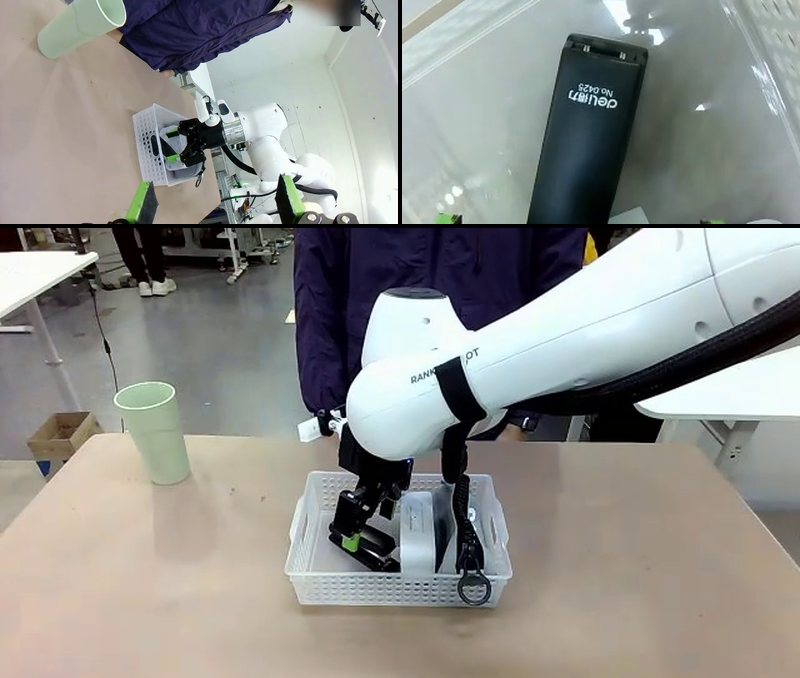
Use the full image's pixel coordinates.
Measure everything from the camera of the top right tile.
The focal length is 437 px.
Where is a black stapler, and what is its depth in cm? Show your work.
Position in the image: (578, 182)
Edge pixels: (534, 183), (612, 200)
Size in pixels = sqrt((612 - 534)^2 + (200 - 183)^2) = 80 px
Physical size ≈ 3.0 cm
Distance from the camera = focal length * physical size / size in pixels = 437 * 3.0 / 80 = 16.4 cm
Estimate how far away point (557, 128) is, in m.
0.157
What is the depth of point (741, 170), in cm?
17.9
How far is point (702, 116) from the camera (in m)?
0.177
